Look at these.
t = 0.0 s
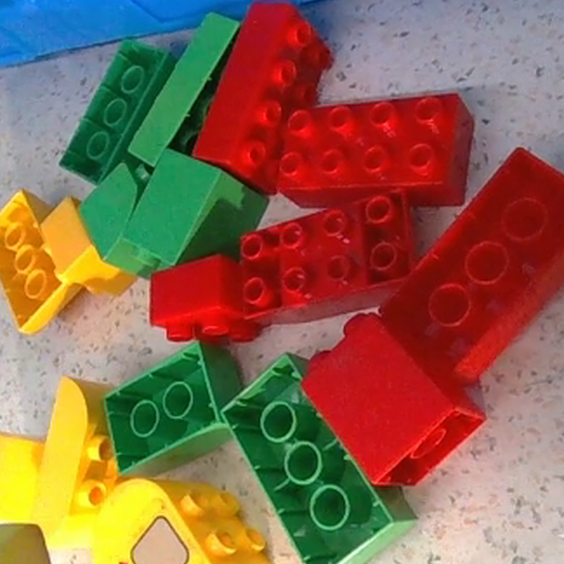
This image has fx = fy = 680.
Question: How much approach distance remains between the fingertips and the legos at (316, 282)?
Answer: 13.6 centimeters

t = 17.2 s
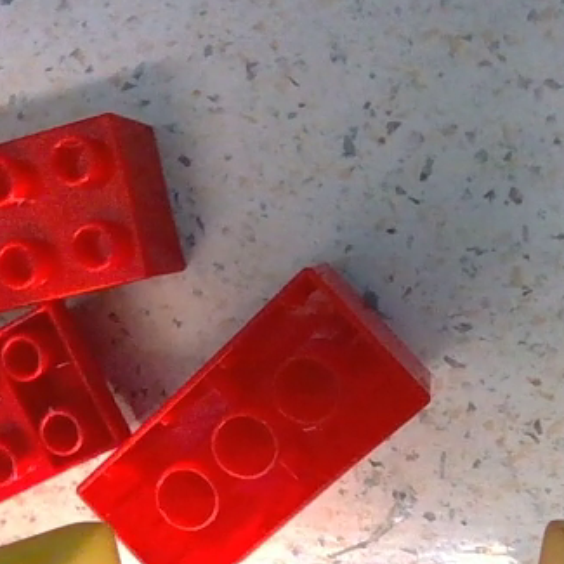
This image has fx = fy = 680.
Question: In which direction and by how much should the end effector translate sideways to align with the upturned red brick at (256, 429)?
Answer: left: 1.3 centimeters

